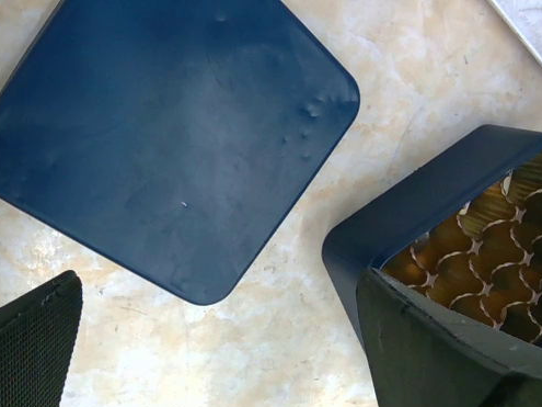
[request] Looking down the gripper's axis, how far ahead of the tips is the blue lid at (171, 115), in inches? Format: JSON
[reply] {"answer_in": 5.7}
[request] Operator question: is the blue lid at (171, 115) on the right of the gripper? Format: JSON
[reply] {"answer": false}
